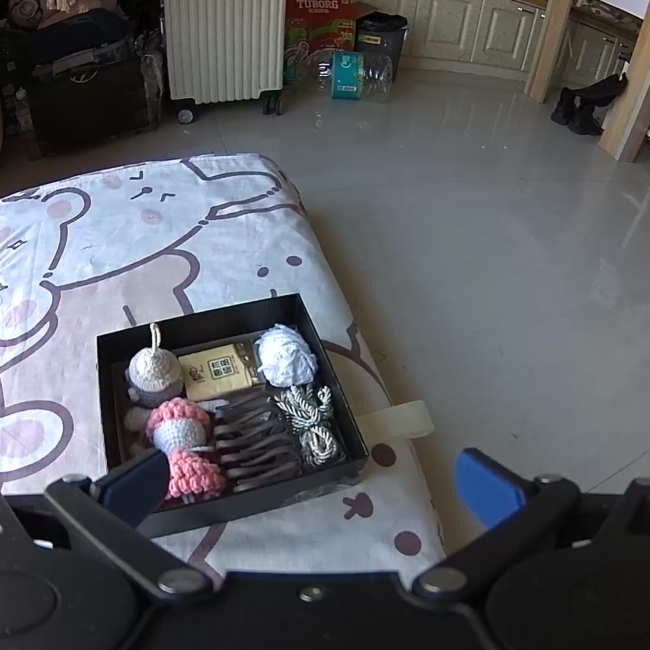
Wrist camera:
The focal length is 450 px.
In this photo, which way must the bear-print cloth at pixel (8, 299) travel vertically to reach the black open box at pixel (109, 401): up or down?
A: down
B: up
A
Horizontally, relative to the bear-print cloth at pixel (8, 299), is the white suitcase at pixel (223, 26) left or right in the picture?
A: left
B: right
B
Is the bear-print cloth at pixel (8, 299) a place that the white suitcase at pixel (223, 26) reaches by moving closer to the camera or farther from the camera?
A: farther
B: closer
B
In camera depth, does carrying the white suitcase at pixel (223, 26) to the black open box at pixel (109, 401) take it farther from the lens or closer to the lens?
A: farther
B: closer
B
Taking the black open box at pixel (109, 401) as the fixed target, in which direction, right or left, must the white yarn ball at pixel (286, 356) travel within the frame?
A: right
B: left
B
